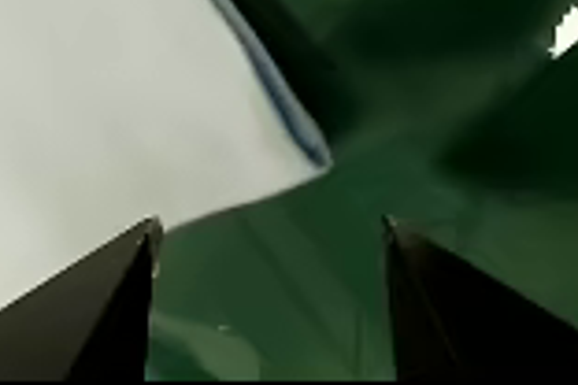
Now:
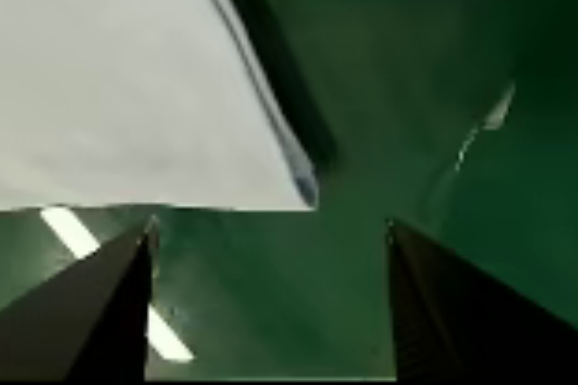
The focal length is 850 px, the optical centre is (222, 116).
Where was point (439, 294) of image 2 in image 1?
on the gripper
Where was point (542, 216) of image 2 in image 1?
out of view
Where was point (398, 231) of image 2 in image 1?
on the gripper
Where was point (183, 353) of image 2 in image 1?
out of view
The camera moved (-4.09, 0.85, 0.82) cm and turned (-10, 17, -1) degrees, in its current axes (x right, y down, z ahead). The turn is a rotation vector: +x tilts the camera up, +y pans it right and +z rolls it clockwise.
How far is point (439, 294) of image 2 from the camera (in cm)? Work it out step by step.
Match in image 1: it moves with the camera, so can't triangulate
Depth ≈ 12.9 cm
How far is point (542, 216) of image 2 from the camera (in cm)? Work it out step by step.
Match in image 1: out of view, so can't triangulate
Depth ≈ 22.7 cm
